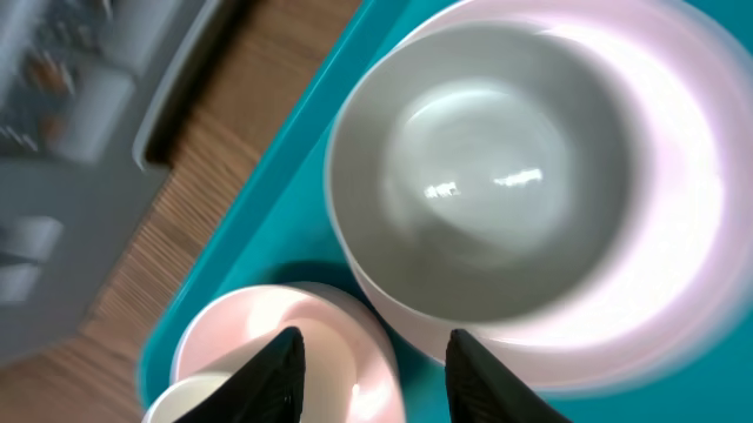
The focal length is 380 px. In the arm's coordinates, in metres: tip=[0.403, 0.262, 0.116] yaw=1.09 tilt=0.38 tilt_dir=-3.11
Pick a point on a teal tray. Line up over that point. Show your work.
Teal tray: at (273, 246)
Where the gripper would land: (412, 257)
Gap right in the image ≈ -0.085 m
Gap up in the image ≈ 0.000 m
Image right, in the arm's axes = (cos(yaw), sin(yaw)) = (cos(1.09), sin(1.09)) = (0.462, 0.887)
Image up, in the arm's axes = (-sin(yaw), cos(yaw)) = (-0.887, 0.462)
Move = gap right × image right + gap up × image up = -0.085 × (0.462, 0.887) + 0.000 × (-0.887, 0.462) = (-0.039, -0.075) m
Goal = tip + move = (0.403, 0.262) + (-0.039, -0.075) = (0.364, 0.187) m
Distance to move = √((-0.039)² + (-0.075)²) = 0.085 m
Lined up before moving (within 0.02 m)? 0.085 ≥ 0.02, so no
